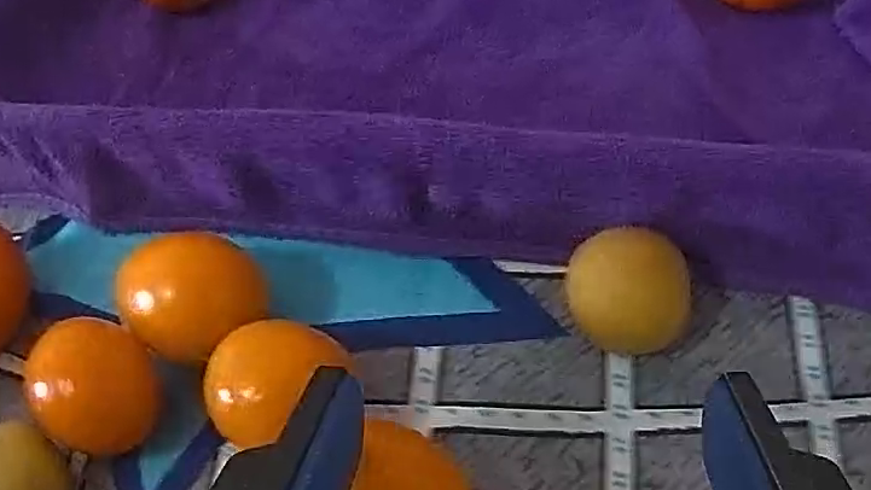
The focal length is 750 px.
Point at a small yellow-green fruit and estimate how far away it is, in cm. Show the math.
Location: (628, 287)
Opposite edges: (628, 227), (628, 354)
Size in the image = 354 - 227 = 127 px
Actual size ~ 2.6 cm
Distance = focal length * actual size / size in the image = 750 * 2.6 / 127 = 15.4 cm
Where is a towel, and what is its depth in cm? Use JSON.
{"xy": [460, 47], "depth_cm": 21.8}
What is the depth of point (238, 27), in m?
0.235
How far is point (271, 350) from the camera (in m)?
0.137
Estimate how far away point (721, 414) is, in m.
0.104
